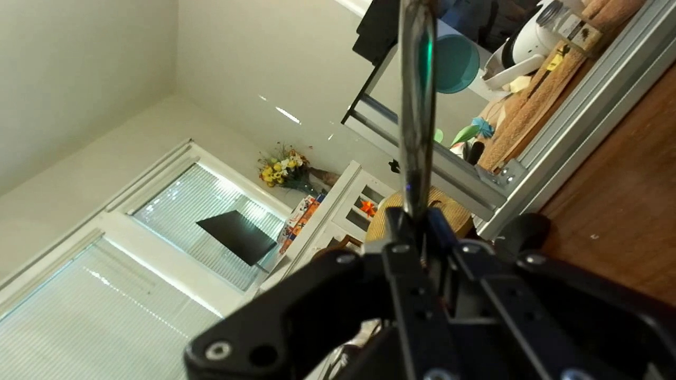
> In terms of depth, which comes first from the camera: the point at (660, 266) or the point at (274, 214)?
The point at (660, 266).
> The point at (274, 214) from the point at (196, 45), distance? Give it in m.
1.17 m.
> How far away does the point at (406, 252) sit from the point where this was shot? Give it in m.
0.13 m.
> The point at (76, 126) — depth? Give it in m.
2.19 m.
> In this picture, how far from the camera is the point at (137, 156)? Give it in m.
2.42 m.
> Determine whether the point at (196, 45) is located at a distance greater than 3.9 m from the camera. (Y/N)
N.
